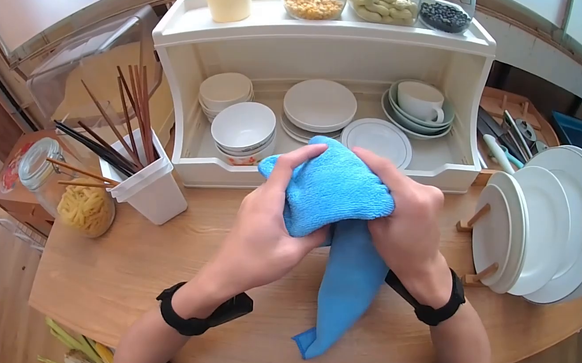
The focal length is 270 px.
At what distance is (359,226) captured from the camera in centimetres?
27.4

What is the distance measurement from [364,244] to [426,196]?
0.10m

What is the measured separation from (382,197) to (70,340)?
0.78m

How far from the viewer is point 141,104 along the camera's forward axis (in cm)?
35.4

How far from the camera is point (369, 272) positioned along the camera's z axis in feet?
0.94

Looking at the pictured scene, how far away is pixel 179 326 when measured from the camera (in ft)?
0.78

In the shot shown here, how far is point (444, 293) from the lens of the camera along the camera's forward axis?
0.22 m

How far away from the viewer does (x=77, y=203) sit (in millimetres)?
377

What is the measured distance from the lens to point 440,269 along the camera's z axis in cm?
22.7

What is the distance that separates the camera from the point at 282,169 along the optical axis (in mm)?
233

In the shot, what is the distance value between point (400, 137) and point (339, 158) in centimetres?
31.5

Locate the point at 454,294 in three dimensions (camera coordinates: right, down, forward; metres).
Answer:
(0.172, 0.110, 0.222)

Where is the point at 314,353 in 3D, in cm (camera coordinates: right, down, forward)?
(3.9, 22.7, 30.9)

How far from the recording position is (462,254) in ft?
1.34

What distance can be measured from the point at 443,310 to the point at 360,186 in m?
0.17

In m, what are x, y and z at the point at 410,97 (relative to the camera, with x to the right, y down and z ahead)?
(0.250, -0.172, 0.503)
